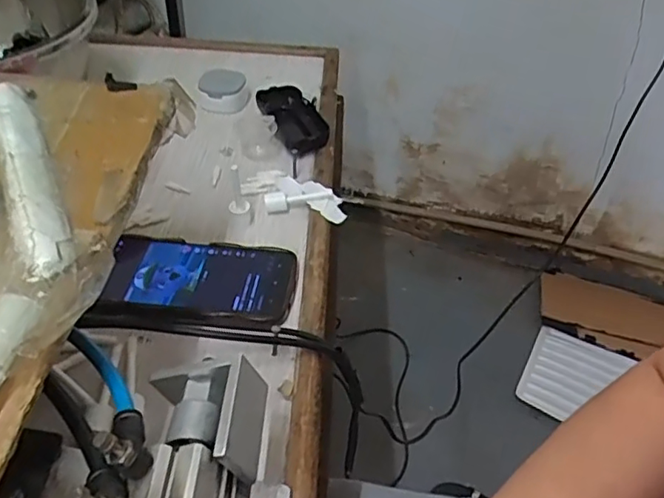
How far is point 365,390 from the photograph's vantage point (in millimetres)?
1276

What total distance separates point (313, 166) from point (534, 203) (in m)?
1.036

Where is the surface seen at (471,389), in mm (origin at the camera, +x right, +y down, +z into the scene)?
(295, 298, 1242)

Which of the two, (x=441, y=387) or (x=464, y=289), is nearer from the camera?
(x=441, y=387)

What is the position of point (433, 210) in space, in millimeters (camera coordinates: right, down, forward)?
(286, -109, 1656)

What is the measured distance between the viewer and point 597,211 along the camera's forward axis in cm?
140.3

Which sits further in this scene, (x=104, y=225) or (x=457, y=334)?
(x=457, y=334)

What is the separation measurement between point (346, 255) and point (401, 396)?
0.427 meters

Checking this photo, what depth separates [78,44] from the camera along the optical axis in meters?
0.642

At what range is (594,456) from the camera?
0.292 metres

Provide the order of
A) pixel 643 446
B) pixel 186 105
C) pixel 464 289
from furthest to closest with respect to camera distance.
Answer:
pixel 464 289, pixel 186 105, pixel 643 446

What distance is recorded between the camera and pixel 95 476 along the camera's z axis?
0.278m

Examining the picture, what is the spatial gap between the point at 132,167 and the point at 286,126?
331mm

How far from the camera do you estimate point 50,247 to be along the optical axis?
30.1cm

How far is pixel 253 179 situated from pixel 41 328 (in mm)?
358

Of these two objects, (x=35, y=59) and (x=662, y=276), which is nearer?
(x=35, y=59)

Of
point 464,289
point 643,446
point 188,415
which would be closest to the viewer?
point 643,446

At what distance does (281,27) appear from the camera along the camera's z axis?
1.400 metres

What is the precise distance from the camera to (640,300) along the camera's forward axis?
156.4 cm

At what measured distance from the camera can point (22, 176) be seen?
0.334 metres

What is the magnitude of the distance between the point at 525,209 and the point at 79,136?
132.1 centimetres

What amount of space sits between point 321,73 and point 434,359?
2.658ft

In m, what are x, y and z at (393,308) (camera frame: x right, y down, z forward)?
(0.157, 0.153, 1.501)
